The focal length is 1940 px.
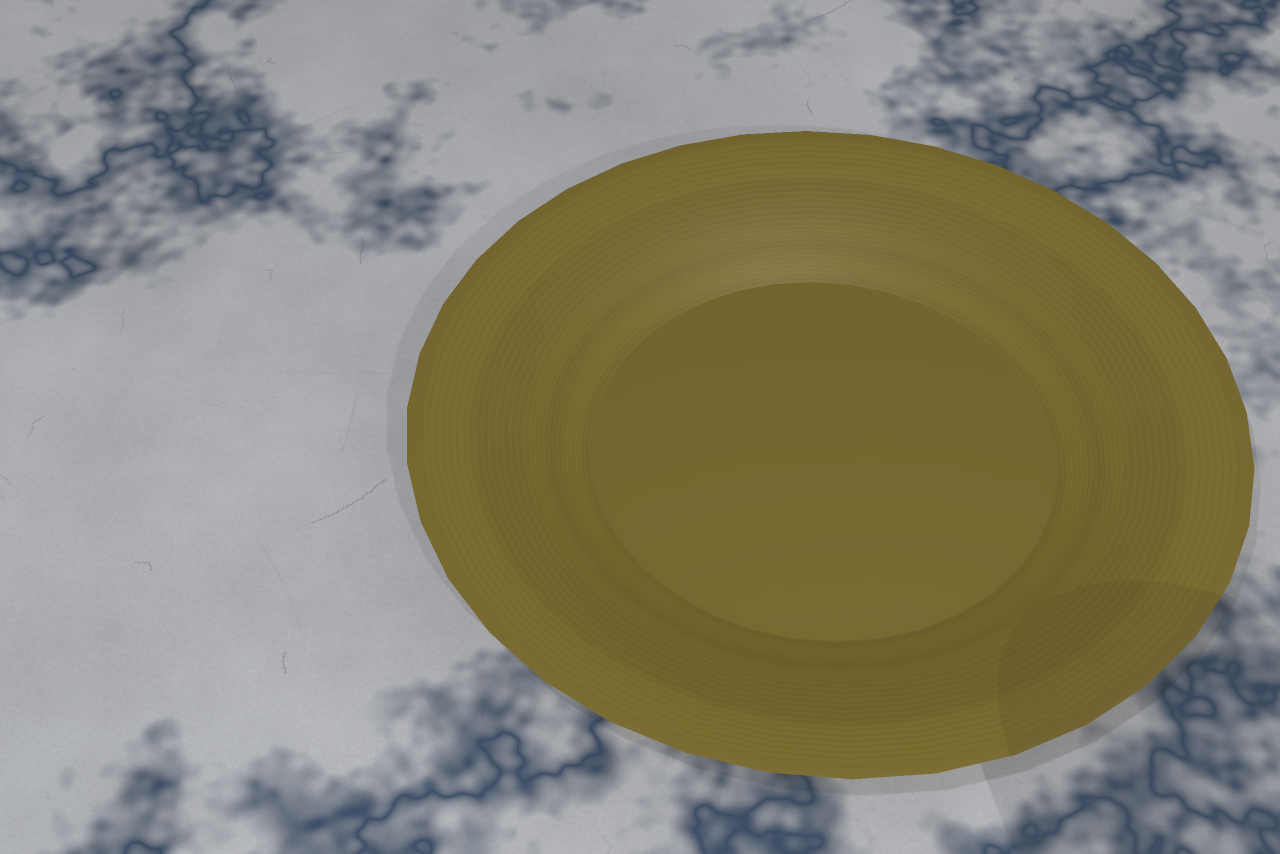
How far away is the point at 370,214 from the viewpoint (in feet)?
1.544

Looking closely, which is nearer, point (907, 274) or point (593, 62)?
point (907, 274)

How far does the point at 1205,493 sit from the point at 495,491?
14.5 centimetres

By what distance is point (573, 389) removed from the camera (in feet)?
1.394

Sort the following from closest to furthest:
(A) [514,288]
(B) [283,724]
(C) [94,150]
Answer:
(B) [283,724] → (A) [514,288] → (C) [94,150]

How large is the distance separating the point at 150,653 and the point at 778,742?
128 mm

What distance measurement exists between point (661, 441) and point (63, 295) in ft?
0.484

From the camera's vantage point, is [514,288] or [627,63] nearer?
[514,288]

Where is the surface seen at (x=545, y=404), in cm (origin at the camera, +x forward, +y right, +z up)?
(41.9, -2.0, 0.5)

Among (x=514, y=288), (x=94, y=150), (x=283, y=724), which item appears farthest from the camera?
(x=94, y=150)

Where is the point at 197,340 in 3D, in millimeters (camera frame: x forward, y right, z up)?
(444, -101, 20)

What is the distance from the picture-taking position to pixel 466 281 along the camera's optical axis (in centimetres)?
43.2

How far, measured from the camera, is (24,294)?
45.3 cm

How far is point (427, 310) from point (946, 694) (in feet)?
0.512

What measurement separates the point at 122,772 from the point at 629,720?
0.324ft

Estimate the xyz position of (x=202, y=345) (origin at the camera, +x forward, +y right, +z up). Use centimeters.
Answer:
(44.3, -10.0, 1.9)

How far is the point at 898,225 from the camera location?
0.452 m

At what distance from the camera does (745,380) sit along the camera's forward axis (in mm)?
430

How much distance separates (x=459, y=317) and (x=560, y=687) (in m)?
0.099

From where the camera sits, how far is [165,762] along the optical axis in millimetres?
372

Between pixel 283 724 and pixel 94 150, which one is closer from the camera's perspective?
pixel 283 724

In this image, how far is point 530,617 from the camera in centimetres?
37.6

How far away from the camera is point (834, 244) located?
1.483ft
